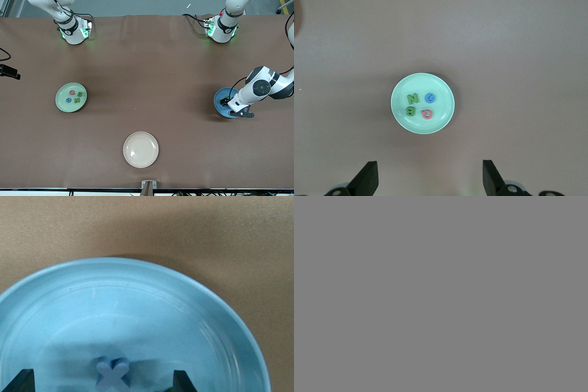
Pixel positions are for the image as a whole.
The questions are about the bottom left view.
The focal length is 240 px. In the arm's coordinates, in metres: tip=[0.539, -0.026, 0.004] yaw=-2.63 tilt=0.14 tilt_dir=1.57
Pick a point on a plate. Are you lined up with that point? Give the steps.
Plate: pixel (122, 297)
Going straight down, the gripper lands at: (103, 383)
Error right in the picture: about 0.015 m
Error up in the picture: about 0.059 m
Picture right, in the arm's axes = (cos(yaw), sin(yaw)) = (cos(-2.63), sin(-2.63)) = (-0.872, -0.490)
Picture up, in the arm's axes = (-sin(yaw), cos(yaw)) = (0.490, -0.872)
Move = error right * picture right + error up * picture up = 0.015 * (-0.872, -0.490) + 0.059 * (0.490, -0.872) = (0.016, -0.059) m
Goal = tip + move = (0.539, -0.026) + (0.016, -0.059) = (0.555, -0.085) m
Length of the move = sqrt(0.016^2 + (-0.059)^2) = 0.061 m
Lined up (within 0.02 m)? 0.061 >= 0.02, so no
